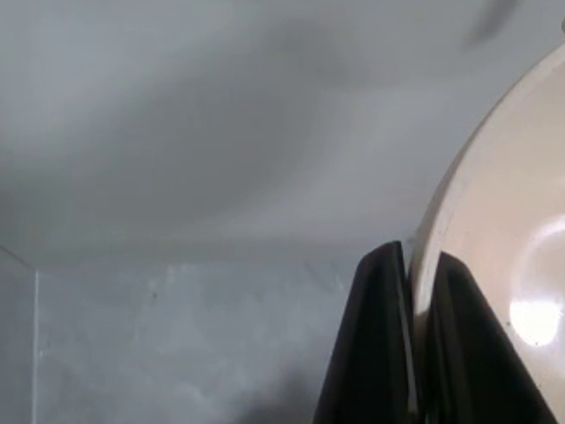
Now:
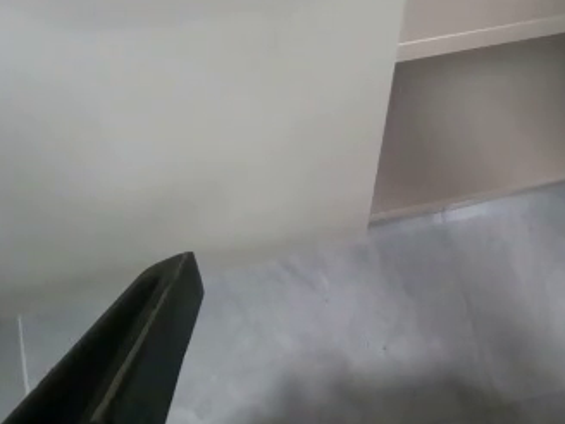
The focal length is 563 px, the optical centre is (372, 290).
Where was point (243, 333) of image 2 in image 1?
[258, 322]
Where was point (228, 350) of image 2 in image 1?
[241, 336]
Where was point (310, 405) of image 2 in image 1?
[310, 399]
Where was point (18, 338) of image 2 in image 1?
[39, 291]
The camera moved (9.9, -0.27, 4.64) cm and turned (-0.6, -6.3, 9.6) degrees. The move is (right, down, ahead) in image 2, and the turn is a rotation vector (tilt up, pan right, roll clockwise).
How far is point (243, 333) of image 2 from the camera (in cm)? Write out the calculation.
In image 1: (258, 322)
Lens distortion: small
Without the rotation = (258, 322) rotated by (0.6, 6.3, -9.6) degrees = (327, 329)
Disparity in x = 327 − 243 = 84 px
Pixels from centre = 327 − 372 = -45 px
Depth = (focal length × move right − pixels from centre × move ahead) / disparity = (563 × 9.9 − (-45) × 4.64) / 84 = (5573.7 − (-208.8)) / 84 = 5782.5 / 84 = 68.8 cm
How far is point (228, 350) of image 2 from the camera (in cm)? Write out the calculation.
In image 1: (241, 336)
Lens distortion: small
Without the rotation = (241, 336) rotated by (0.6, 6.3, -9.6) degrees = (313, 345)
Disparity in x = 313 − 228 = 85 px
Pixels from centre = 313 − 372 = -59 px
Depth = (focal length × move right − pixels from centre × move ahead) / disparity = (563 × 9.9 − (-59) × 4.64) / 85 = (5573.7 − (-273.76)) / 85 = 5847.46 / 85 = 68.8 cm
